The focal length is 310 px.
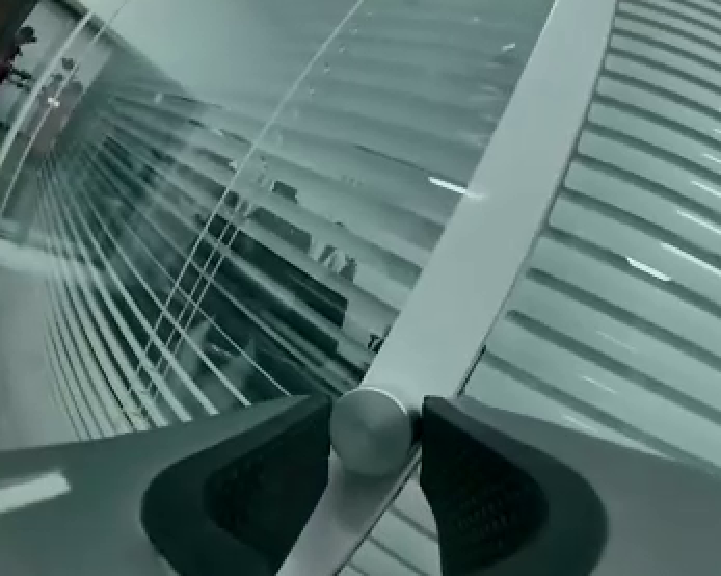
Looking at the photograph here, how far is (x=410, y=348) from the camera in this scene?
4.51 inches

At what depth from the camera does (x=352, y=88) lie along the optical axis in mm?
176

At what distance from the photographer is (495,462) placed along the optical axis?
62 millimetres

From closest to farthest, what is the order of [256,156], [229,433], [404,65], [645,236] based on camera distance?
[229,433] → [645,236] → [404,65] → [256,156]

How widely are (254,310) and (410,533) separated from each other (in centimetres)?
13.6

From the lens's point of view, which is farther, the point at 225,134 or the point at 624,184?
the point at 225,134

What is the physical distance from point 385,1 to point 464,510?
0.982ft

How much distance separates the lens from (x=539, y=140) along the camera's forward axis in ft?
0.346

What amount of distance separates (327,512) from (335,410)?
0.159ft

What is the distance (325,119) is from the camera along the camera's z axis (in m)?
0.180

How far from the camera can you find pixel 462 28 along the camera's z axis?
0.497 feet

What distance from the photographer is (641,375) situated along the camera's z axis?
0.308ft

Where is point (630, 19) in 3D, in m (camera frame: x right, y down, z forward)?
(0.157, -0.153, 0.105)

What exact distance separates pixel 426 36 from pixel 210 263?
0.207m

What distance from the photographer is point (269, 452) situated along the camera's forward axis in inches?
2.82

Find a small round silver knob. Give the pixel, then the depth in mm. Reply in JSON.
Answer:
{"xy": [372, 431], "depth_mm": 111}

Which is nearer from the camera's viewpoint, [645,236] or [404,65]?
[645,236]

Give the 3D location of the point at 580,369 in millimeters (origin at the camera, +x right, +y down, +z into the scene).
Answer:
(84, 33, 105)
